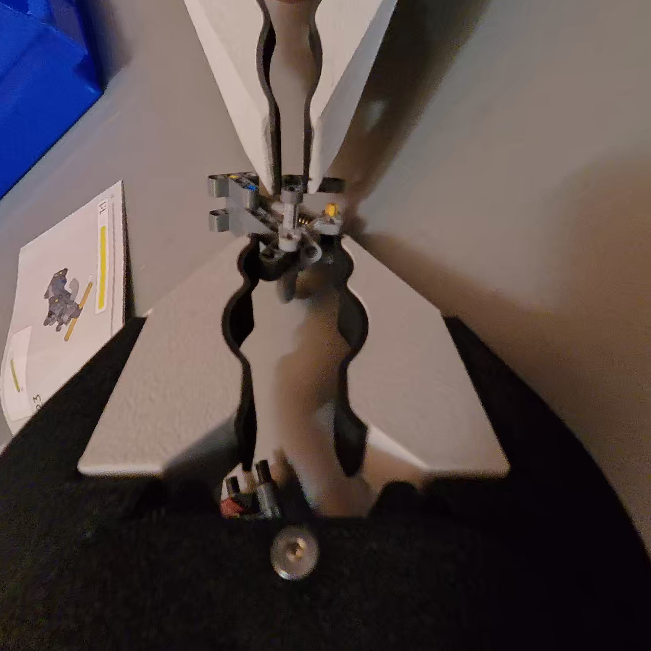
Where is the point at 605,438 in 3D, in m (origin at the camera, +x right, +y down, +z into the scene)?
(0.078, 0.030, 0.121)

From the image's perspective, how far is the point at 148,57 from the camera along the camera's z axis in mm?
237

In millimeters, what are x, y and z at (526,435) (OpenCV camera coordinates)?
(35, 18, 74)

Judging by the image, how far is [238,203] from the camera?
0.506 ft

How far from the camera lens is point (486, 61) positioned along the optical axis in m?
0.147

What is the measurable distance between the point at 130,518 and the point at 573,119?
0.167 m

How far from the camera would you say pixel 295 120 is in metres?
0.181

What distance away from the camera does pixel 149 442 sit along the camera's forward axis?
0.068 m

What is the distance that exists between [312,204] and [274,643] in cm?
15.1

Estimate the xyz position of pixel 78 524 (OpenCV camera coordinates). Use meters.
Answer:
(-0.036, 0.028, 0.057)

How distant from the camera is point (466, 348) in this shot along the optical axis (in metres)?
0.091

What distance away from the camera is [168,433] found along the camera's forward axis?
69 mm

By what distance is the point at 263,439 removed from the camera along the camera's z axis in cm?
16.5

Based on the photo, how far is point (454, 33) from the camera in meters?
0.154
